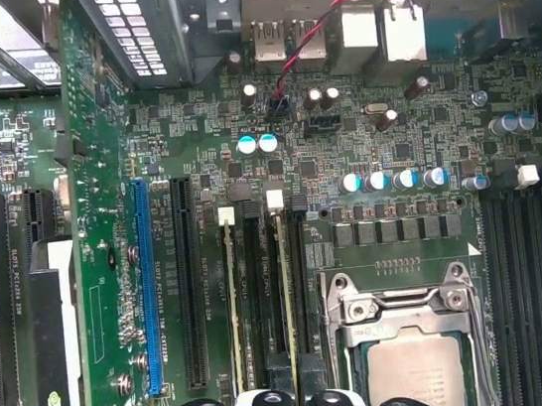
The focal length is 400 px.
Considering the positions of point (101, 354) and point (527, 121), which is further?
point (527, 121)

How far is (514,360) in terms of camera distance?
0.596ft

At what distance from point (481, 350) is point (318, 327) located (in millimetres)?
79

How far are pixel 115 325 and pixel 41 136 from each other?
0.100m

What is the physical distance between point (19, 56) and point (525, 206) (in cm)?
22.5

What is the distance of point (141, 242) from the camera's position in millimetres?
165

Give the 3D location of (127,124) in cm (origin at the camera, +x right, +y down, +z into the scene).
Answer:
(-6.4, -3.5, 17.7)

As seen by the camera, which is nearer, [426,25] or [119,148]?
[119,148]

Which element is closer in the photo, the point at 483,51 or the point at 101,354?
the point at 101,354

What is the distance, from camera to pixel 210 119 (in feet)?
0.595

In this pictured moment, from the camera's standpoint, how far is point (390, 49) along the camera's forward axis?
0.527 feet

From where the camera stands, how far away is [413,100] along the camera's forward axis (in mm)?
191

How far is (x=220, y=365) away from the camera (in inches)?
6.75

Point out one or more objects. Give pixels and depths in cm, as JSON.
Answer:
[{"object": "CPU socket", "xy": [415, 365], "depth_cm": 17.3}]

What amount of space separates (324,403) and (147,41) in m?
0.131

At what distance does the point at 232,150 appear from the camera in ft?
0.593

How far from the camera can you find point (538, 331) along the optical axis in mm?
184

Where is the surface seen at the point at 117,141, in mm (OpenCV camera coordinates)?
(-57, -23, 146)
